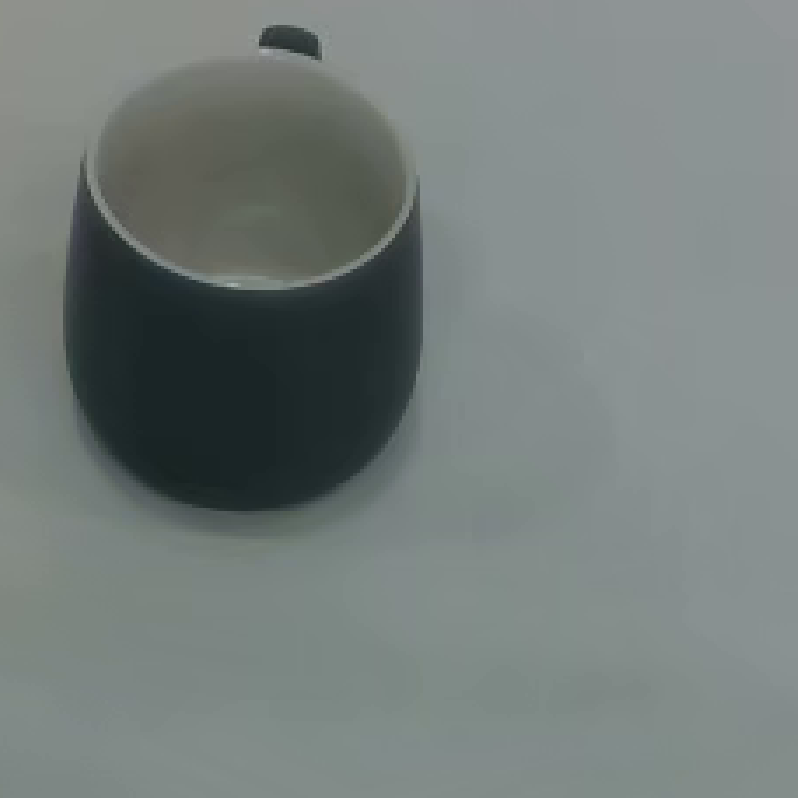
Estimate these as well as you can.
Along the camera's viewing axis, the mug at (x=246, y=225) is 582 millimetres out.
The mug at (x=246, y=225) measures 88 millimetres across.
